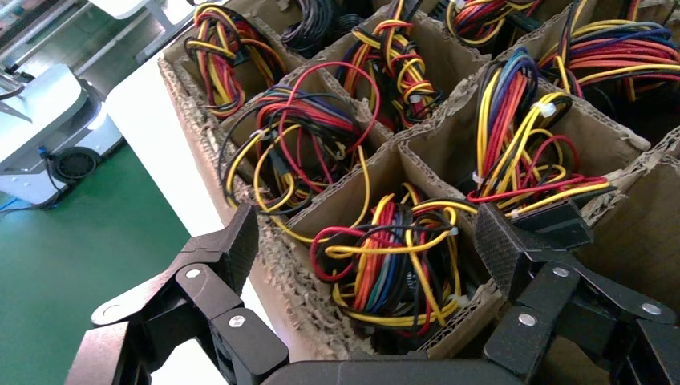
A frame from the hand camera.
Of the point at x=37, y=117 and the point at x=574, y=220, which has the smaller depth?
the point at x=574, y=220
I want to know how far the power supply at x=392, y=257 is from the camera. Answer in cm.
15 centimeters
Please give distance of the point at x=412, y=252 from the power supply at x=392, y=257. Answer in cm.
1 centimeter
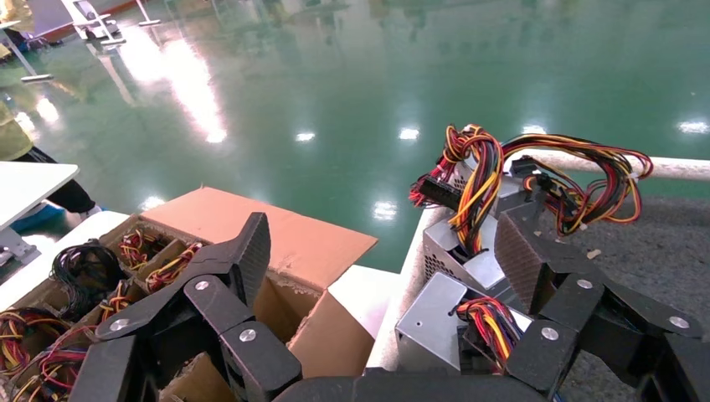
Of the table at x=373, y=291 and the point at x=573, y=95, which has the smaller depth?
the table at x=373, y=291
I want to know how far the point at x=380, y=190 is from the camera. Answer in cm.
203 centimeters
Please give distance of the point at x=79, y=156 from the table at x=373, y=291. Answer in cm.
334 centimeters
